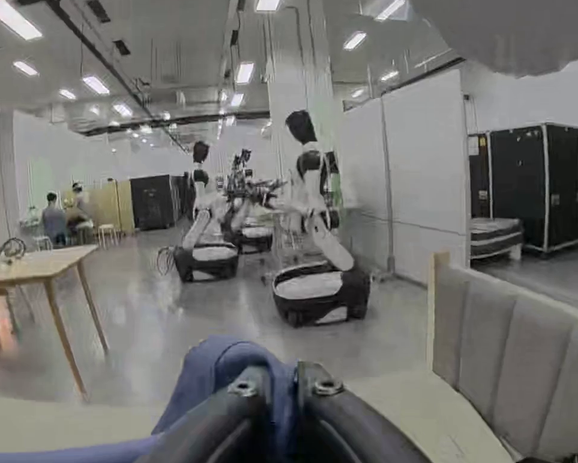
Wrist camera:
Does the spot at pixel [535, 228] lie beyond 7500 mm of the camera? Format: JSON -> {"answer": false}
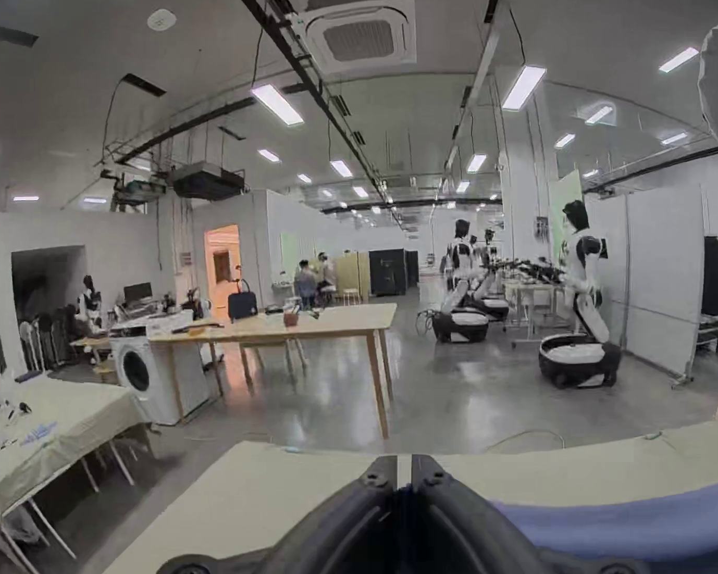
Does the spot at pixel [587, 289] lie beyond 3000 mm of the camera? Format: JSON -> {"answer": false}
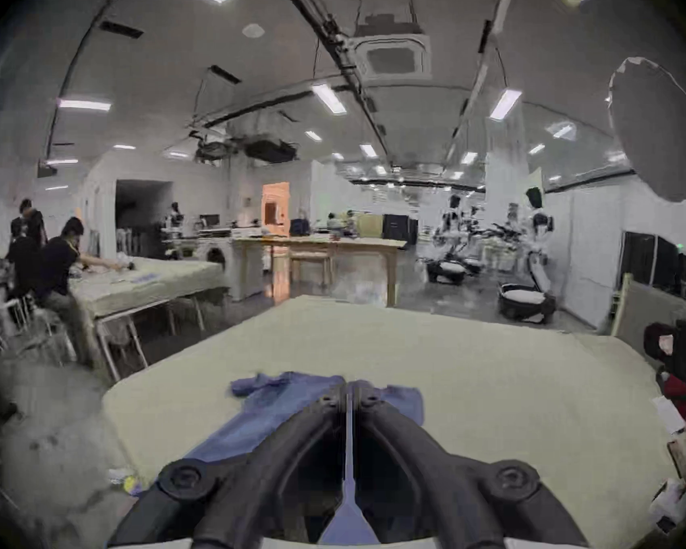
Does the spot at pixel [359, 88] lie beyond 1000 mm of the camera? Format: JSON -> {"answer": true}
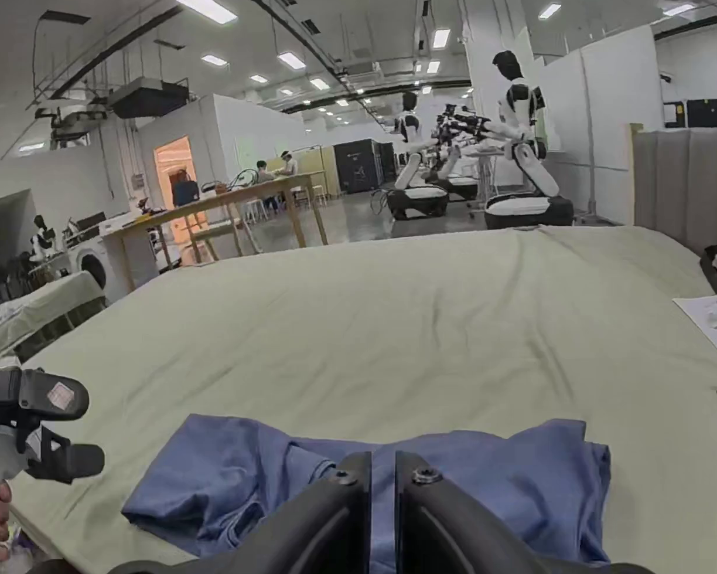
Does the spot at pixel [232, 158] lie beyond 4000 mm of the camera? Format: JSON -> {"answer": true}
